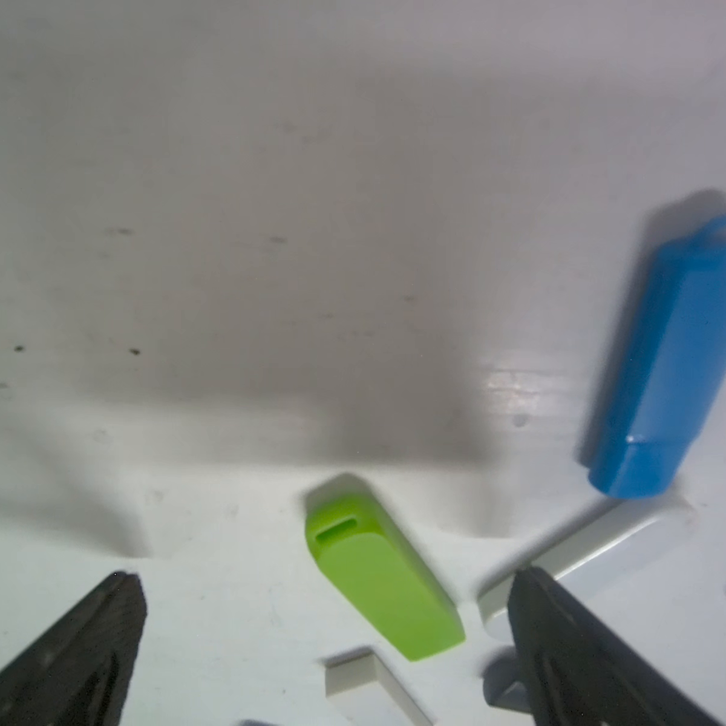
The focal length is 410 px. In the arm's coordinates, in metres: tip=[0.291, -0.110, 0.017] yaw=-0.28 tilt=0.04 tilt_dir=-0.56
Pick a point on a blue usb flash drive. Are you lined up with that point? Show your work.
Blue usb flash drive: at (709, 270)
Spot straight below the gripper: (332, 581)
Gap right in the image ≈ 0.060 m
Gap up in the image ≈ 0.070 m
Image right, in the arm's axes = (cos(yaw), sin(yaw)) = (cos(-0.28), sin(-0.28)) = (0.961, -0.276)
Image up, in the arm's axes = (-sin(yaw), cos(yaw)) = (0.276, 0.961)
Move = gap right × image right + gap up × image up = 0.060 × (0.961, -0.276) + 0.070 × (0.276, 0.961) = (0.077, 0.051) m
Target = tip + move = (0.291, -0.110) + (0.077, 0.051) = (0.368, -0.059) m
Length of the move = √(0.077² + 0.051²) = 0.092 m
Lined up (within 0.02 m)? 0.092 ≥ 0.02, so no
